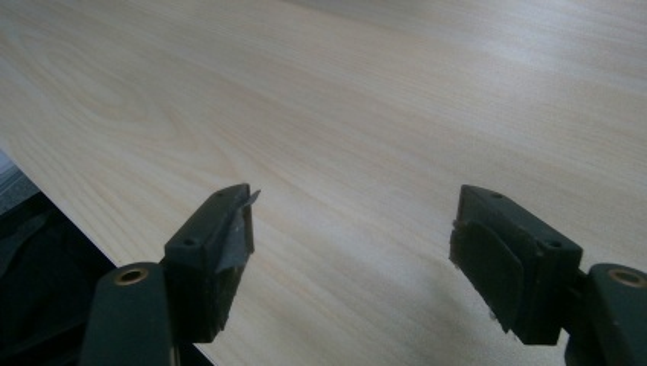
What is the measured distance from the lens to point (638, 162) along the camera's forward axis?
0.441 feet

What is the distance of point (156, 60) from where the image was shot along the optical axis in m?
0.22

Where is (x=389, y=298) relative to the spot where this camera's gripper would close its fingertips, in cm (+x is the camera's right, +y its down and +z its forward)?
(1.6, 3.6, 1.1)

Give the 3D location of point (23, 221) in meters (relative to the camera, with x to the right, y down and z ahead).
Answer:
(-0.281, 0.037, 0.309)

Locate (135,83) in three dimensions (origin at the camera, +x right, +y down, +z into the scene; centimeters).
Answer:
(-12.0, -6.3, 21.0)

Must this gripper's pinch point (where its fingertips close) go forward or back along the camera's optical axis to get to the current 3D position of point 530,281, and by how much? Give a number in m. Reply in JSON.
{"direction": "back", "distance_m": 0.045}

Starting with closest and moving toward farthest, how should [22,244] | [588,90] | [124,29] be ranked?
1. [588,90]
2. [124,29]
3. [22,244]

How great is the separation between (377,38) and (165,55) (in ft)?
0.46

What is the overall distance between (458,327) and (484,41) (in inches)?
5.96

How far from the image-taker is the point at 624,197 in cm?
12.9

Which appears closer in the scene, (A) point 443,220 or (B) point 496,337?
(B) point 496,337

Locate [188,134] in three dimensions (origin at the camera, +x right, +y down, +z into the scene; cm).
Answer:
(-7.3, -2.6, 18.0)

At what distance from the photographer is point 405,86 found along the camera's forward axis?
0.574 ft

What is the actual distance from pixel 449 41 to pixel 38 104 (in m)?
0.26

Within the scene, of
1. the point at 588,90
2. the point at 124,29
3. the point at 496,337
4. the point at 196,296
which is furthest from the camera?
the point at 124,29

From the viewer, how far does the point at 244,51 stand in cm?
21.0

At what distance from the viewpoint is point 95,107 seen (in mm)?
203

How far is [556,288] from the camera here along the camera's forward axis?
66 millimetres

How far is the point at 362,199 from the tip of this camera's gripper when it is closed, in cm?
3.4

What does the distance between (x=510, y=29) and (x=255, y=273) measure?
0.19 meters

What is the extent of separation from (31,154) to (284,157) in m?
0.15

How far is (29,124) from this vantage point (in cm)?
20.4

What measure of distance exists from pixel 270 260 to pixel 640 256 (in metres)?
0.14

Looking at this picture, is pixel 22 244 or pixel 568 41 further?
pixel 22 244

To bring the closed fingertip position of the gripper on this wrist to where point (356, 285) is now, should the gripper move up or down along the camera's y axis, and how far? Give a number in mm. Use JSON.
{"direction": "down", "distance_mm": 33}

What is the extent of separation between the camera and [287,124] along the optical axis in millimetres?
173

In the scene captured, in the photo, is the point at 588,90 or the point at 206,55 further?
the point at 206,55
